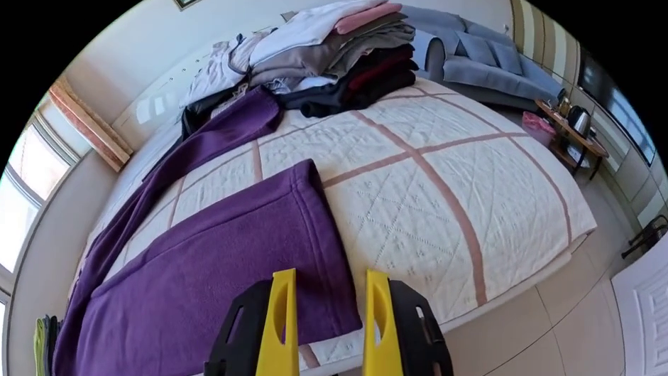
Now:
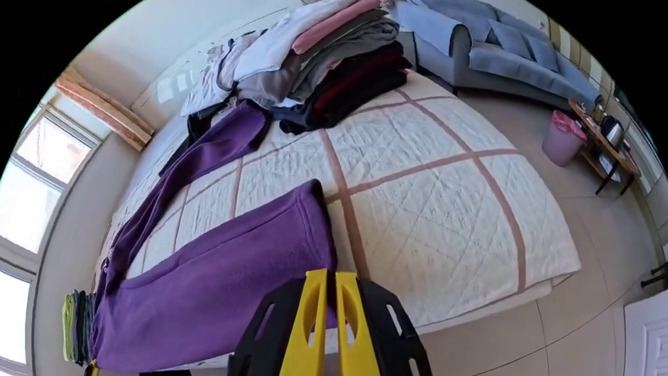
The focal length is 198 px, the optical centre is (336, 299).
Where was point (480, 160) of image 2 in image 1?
[512, 139]
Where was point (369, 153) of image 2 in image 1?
[419, 126]
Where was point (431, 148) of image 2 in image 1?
[472, 127]
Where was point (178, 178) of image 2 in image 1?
[171, 170]
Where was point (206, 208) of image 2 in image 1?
[213, 188]
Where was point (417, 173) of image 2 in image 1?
[473, 142]
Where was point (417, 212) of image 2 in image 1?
[490, 171]
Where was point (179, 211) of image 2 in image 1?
[173, 202]
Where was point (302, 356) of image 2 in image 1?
moved
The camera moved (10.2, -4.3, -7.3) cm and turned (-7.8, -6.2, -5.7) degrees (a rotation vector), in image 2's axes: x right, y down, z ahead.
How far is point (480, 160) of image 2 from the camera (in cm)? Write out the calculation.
In image 1: (512, 139)
Lens distortion: too large to triangulate
Depth by eye ≈ 16.2 cm
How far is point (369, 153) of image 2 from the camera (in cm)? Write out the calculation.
In image 1: (419, 126)
Lens distortion: too large to triangulate
Depth by eye ≈ 21.1 cm
